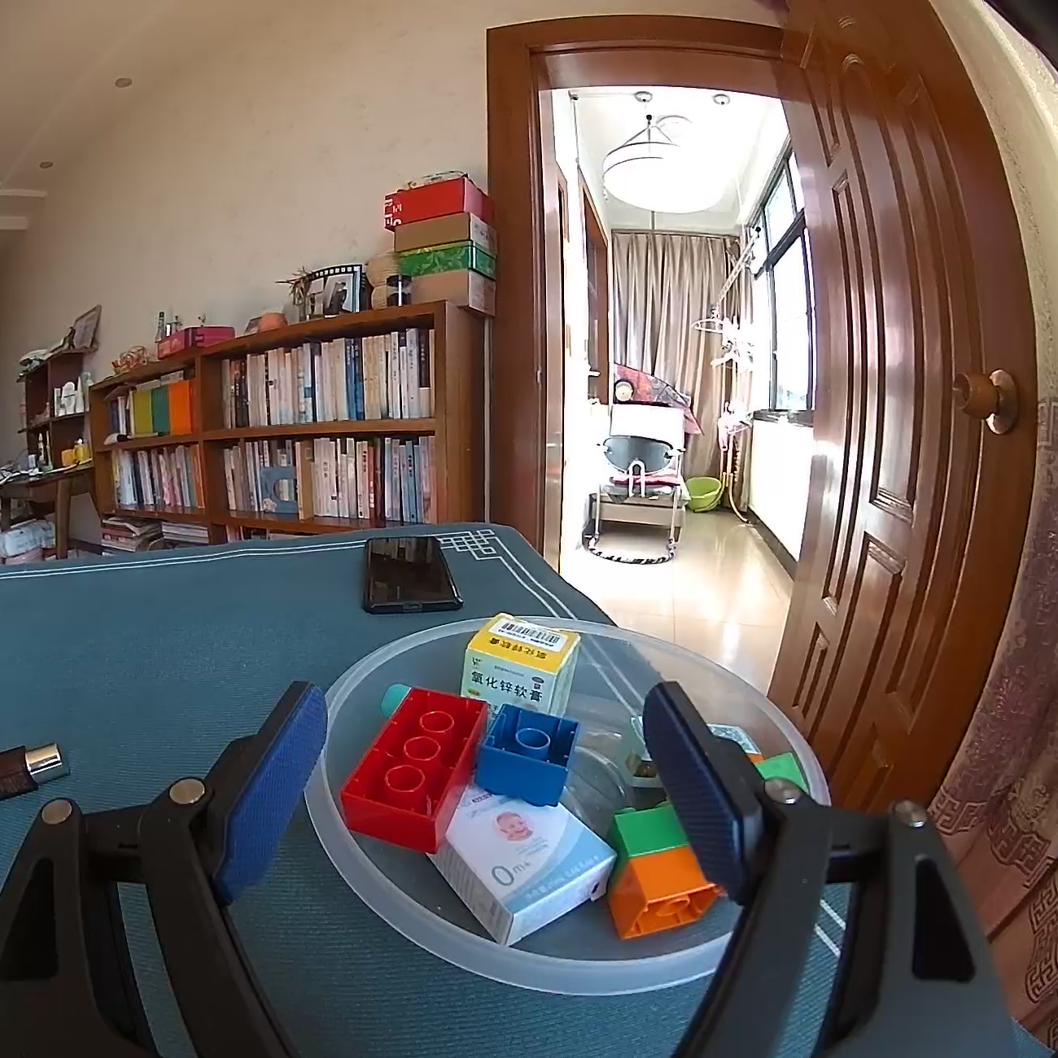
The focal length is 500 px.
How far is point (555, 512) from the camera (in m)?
1.378
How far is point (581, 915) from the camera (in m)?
0.141
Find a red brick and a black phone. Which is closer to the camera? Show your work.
Red brick: pixel (413, 766), depth ~ 15.5 cm
Black phone: pixel (408, 574), depth ~ 43.0 cm
Depths: 15.5 < 43.0
Closer: red brick
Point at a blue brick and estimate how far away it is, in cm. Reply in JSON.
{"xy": [526, 754], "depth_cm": 16.5}
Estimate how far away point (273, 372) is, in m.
1.214
